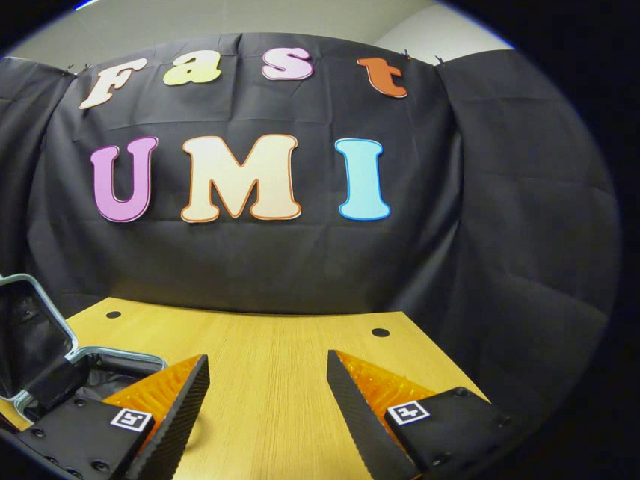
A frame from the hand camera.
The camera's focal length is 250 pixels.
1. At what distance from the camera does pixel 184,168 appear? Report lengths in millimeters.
roughly 619 millimeters
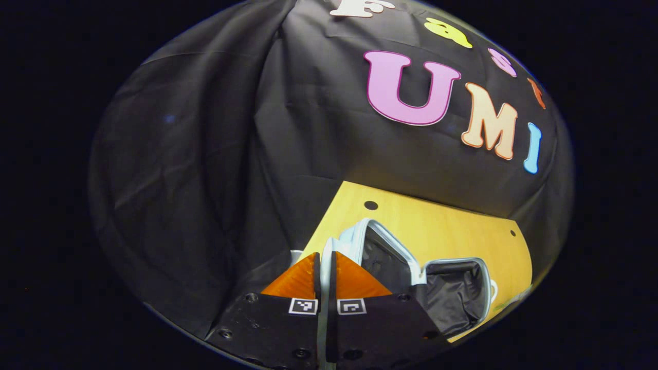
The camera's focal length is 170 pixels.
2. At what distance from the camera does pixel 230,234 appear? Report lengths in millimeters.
roughly 543 millimeters
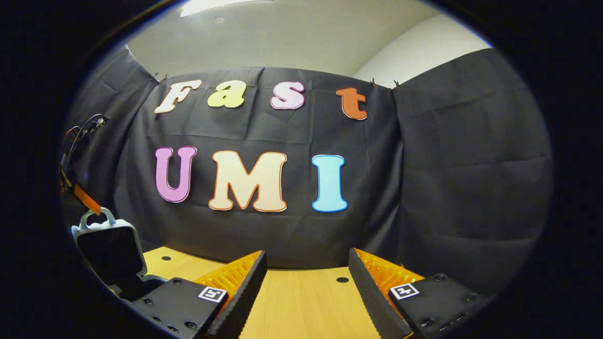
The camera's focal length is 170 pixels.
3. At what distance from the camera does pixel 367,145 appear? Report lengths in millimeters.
roughly 888 millimeters
